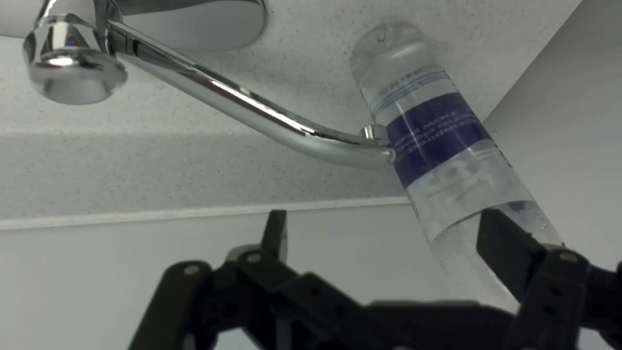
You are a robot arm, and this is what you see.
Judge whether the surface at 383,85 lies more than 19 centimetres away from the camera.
yep
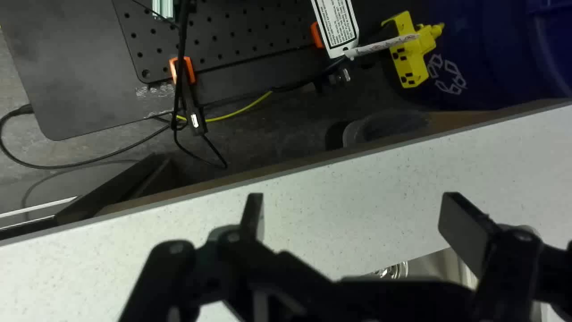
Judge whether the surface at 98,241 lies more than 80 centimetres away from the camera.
nope
